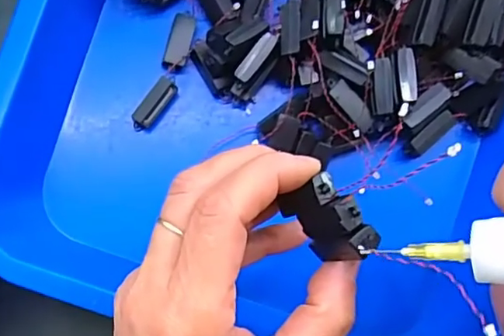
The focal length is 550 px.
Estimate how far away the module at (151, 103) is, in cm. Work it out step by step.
Edge pixels: (173, 79), (135, 128)
Real size: about 3.3 cm
Size in pixels = sqrt((173 - 135)^2 + (128 - 79)^2) = 62 px
Distance = focal length * real size / size in pixels = 550 * 3.3 / 62 = 29.3 cm
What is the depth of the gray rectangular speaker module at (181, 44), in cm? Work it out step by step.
Edge pixels: (188, 13), (172, 69)
Real size: about 3.1 cm
Size in pixels = sqrt((188 - 172)^2 + (69 - 13)^2) = 58 px
Distance = focal length * real size / size in pixels = 550 * 3.1 / 58 = 29.4 cm
